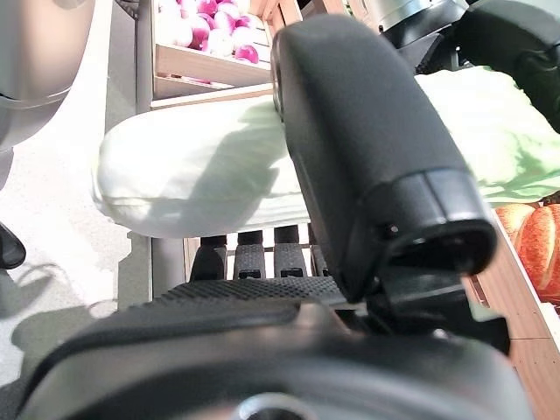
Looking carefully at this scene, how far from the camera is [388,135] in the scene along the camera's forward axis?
55 millimetres

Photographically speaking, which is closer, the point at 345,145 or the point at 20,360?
the point at 345,145

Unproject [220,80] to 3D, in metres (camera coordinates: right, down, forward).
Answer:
(-0.128, -0.274, 0.578)

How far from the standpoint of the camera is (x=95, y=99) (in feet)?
2.678

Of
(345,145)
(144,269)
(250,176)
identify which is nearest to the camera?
(345,145)

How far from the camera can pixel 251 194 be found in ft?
0.381

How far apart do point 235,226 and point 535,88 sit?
0.186 meters

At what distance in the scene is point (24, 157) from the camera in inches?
24.92

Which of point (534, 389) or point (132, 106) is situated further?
point (132, 106)

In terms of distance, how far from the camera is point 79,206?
26.97 inches

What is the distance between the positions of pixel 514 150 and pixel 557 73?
0.055 m

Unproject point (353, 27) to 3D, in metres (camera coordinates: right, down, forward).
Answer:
(0.020, -0.047, 0.070)

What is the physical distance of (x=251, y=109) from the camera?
0.113m

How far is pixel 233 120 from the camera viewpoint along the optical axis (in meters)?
0.111

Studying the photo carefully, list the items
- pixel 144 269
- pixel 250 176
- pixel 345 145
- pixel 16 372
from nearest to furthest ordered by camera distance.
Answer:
1. pixel 345 145
2. pixel 250 176
3. pixel 16 372
4. pixel 144 269

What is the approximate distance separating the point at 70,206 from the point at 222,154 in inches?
29.78

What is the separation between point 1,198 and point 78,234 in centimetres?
16.7

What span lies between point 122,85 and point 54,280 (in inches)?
26.03

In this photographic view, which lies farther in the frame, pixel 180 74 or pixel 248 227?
pixel 180 74

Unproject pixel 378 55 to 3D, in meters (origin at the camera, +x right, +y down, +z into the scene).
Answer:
(0.024, -0.036, 0.064)

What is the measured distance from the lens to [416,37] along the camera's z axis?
194 mm

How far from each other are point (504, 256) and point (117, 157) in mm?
474

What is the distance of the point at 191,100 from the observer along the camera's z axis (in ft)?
1.698
